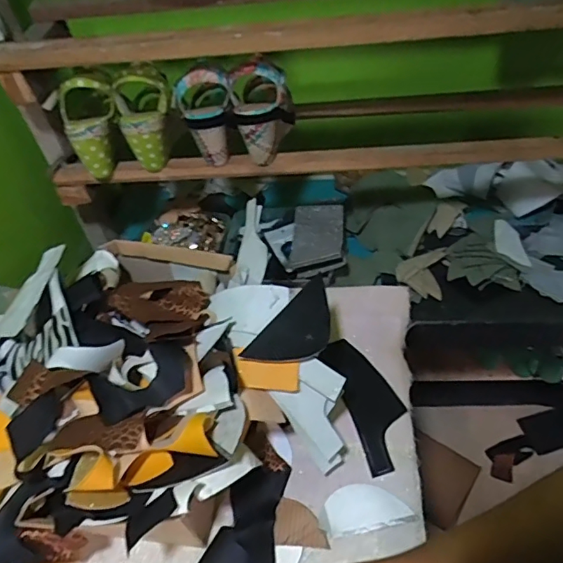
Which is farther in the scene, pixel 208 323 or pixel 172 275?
pixel 172 275

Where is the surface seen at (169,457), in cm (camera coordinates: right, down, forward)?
(-10.9, 17.2, 49.8)

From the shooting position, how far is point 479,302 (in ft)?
2.877

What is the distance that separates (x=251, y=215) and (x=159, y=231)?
0.383 meters

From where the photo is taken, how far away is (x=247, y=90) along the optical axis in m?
0.873

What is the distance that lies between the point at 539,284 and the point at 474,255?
4.64 inches

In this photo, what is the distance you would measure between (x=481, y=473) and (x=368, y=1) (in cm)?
108.9

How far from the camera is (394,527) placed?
20.66 inches

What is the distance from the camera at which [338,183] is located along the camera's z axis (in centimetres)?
111.3

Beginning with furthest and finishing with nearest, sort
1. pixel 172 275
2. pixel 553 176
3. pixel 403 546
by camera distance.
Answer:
pixel 553 176 > pixel 172 275 > pixel 403 546

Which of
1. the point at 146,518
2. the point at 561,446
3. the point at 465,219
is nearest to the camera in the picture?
the point at 146,518

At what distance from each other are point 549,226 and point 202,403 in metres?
0.775

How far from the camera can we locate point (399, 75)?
1.023 metres

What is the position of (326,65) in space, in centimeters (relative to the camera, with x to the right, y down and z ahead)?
(9.1, -43.7, 102.8)

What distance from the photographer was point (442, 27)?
2.064 feet

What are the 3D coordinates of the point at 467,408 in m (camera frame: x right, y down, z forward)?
(0.523, 0.358, 1.419)

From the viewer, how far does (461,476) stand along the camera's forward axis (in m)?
1.234

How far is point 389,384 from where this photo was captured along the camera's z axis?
2.120ft

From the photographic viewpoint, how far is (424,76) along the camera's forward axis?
1032 millimetres

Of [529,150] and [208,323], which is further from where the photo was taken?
[529,150]

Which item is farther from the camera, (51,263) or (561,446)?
(561,446)

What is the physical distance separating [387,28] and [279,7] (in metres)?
0.206

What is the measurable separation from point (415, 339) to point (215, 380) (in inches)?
19.22
